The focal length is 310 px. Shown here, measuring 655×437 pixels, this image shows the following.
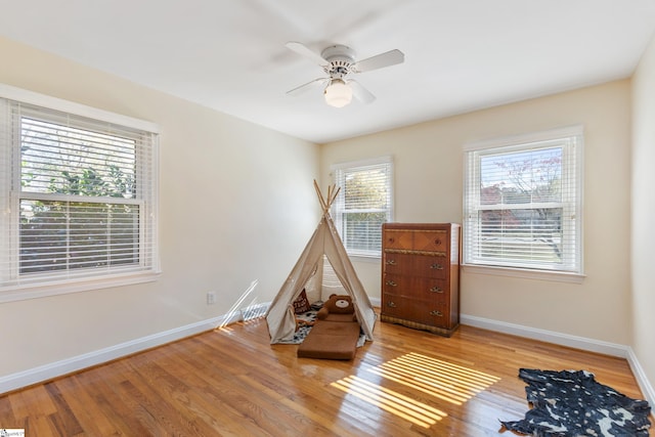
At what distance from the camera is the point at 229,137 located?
368 cm

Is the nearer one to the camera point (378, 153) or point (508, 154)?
point (508, 154)

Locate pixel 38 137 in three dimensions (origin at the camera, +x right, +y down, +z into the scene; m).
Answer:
(-2.18, -0.61, 2.34)

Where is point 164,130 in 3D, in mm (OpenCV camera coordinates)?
(-1619, -873, 3072)

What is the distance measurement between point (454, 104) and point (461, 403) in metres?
2.81

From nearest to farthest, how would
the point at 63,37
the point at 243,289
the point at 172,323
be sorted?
the point at 63,37 < the point at 172,323 < the point at 243,289

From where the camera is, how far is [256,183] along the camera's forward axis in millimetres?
4004

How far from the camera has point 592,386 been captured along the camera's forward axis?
89.5 inches

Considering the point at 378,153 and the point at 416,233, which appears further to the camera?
the point at 378,153

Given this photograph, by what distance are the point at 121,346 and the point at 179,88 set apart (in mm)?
2427

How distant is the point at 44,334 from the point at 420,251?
3419mm

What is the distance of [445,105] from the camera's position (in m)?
3.37

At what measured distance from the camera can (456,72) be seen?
262 cm

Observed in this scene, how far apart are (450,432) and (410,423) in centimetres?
23

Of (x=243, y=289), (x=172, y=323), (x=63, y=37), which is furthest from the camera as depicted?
(x=243, y=289)

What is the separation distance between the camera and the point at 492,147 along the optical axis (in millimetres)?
3387

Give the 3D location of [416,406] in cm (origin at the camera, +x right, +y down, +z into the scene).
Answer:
(59, 125, 205)

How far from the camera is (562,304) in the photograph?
3010 millimetres

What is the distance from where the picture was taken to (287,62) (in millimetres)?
2467

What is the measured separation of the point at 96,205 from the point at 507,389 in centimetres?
357

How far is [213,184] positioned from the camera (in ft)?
11.6

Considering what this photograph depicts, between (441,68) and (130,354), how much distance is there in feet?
12.1

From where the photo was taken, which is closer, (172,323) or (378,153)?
(172,323)
